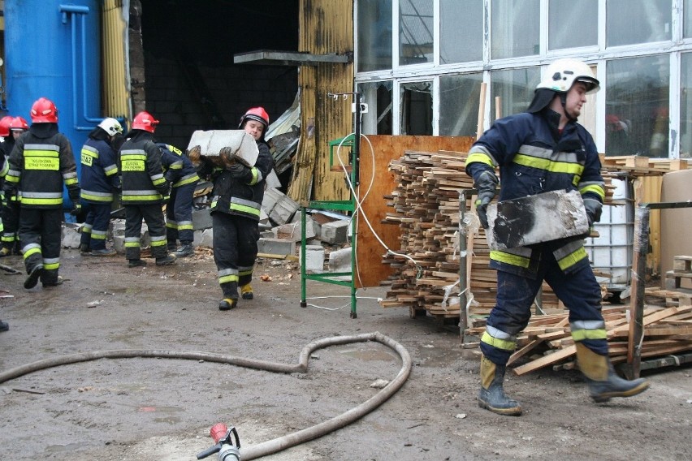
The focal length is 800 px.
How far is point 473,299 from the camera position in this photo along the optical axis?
6508mm

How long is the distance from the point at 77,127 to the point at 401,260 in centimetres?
880

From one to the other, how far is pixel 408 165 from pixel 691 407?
10.2 ft

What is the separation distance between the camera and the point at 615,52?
9812 millimetres

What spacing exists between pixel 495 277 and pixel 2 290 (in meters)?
5.62

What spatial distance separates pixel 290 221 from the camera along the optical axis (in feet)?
44.6

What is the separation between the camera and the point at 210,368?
18.8 feet

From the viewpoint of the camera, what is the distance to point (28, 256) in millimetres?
8953

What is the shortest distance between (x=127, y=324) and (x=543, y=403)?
404 cm

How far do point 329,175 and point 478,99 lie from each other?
335 centimetres

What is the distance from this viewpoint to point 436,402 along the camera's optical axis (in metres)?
4.97

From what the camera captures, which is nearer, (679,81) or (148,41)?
(679,81)

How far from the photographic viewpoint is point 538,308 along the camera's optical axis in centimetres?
659

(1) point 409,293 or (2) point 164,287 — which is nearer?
(1) point 409,293

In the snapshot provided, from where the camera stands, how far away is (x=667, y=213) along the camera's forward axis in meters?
8.38

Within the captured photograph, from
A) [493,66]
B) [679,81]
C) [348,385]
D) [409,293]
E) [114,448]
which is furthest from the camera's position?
[493,66]

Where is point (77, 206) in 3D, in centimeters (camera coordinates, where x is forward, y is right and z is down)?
(988, -332, -30)

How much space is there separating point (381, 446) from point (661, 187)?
5791 millimetres

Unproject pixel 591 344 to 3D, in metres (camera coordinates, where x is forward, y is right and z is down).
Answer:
(4.71, 1.45, 0.67)

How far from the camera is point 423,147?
771 centimetres

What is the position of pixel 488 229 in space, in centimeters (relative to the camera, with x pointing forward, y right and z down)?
(479, 85, -1)

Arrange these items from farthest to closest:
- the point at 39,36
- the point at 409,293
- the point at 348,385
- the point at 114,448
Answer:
the point at 39,36, the point at 409,293, the point at 348,385, the point at 114,448

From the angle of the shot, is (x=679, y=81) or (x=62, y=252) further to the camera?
(x=62, y=252)
